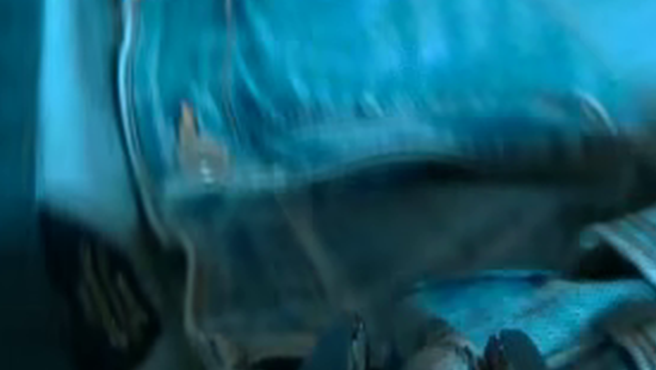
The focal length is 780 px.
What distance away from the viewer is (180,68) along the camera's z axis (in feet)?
1.250

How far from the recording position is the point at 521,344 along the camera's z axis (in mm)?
86

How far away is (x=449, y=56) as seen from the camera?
40.1cm

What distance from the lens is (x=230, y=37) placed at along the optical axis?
38.4cm

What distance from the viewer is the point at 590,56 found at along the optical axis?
0.416 m

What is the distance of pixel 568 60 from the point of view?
41.3 centimetres

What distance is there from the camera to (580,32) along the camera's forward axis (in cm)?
41.6

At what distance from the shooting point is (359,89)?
1.281 feet
